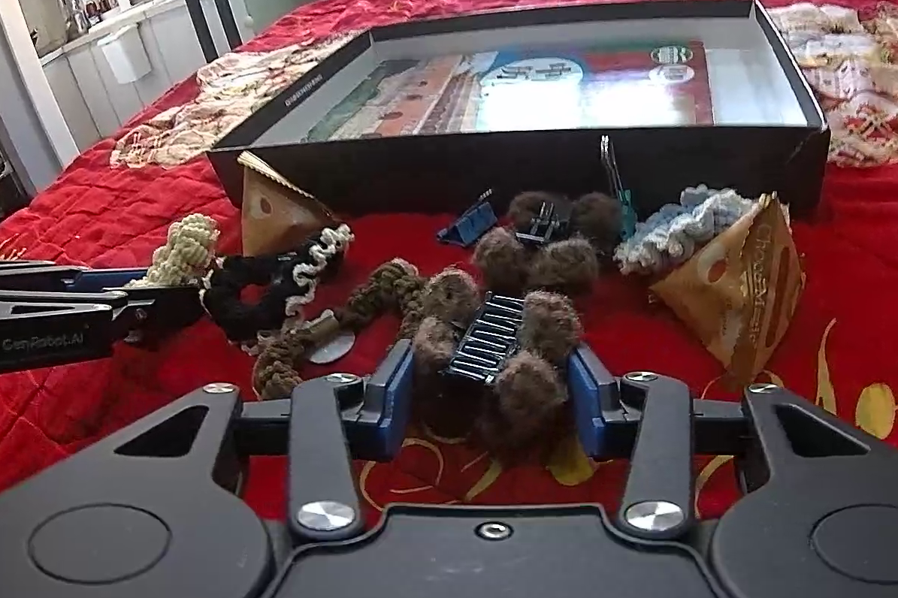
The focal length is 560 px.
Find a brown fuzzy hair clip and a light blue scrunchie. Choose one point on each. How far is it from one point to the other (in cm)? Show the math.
Brown fuzzy hair clip: at (497, 338), depth ~ 13.8 cm
Light blue scrunchie: at (684, 218), depth ~ 18.0 cm
Difference across the image ~ 7.0 cm
Depth difference = 18.0 - 13.8 = 4.2 cm
Distance = sqrt(difference across the image**2 + depth difference**2) = sqrt(7.0**2 + 4.2**2) = 8.2 cm
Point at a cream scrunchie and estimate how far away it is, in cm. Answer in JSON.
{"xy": [185, 244], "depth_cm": 23.9}
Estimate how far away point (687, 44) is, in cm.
37.5
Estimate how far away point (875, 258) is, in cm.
18.3
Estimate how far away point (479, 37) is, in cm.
43.2
